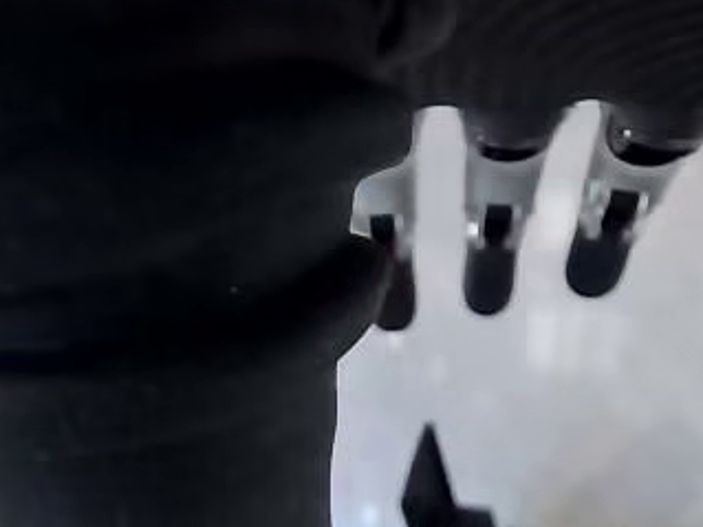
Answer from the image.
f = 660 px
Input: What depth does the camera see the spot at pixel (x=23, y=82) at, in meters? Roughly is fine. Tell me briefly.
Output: Depth: 0.04m.
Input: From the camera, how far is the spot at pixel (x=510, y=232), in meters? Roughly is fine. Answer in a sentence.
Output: The camera is 0.15m from the spot at pixel (x=510, y=232).
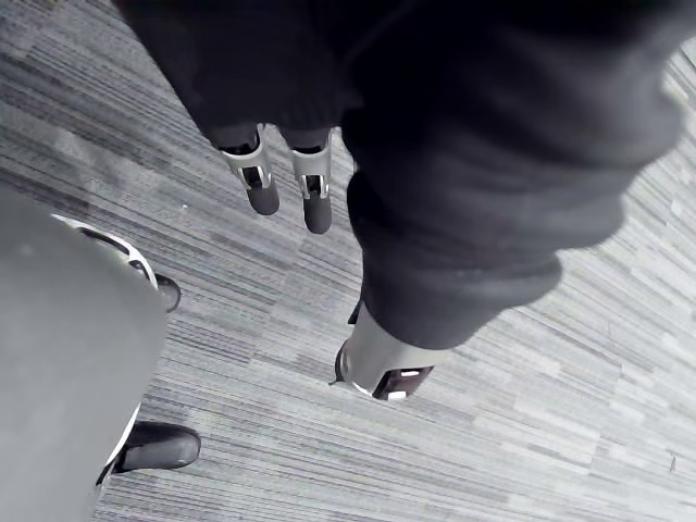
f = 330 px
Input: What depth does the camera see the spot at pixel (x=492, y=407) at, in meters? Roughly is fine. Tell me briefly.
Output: Depth: 0.75m.
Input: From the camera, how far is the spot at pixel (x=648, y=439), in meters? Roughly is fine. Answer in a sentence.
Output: The camera is 0.95m from the spot at pixel (x=648, y=439).
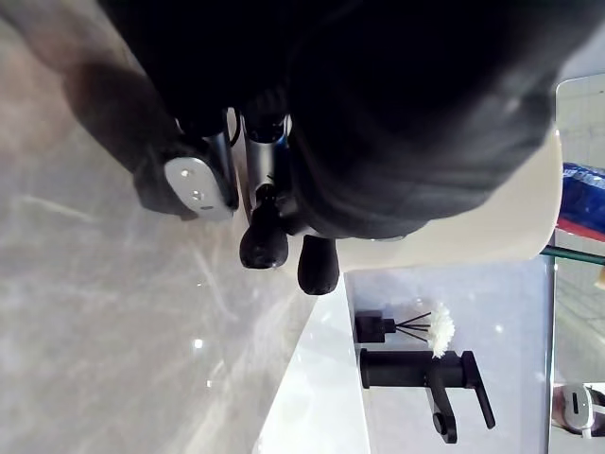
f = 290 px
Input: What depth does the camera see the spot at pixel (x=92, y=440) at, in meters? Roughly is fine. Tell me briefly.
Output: Depth: 0.07m.
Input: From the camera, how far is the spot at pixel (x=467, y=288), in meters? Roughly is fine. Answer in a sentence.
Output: The camera is 0.43m from the spot at pixel (x=467, y=288).
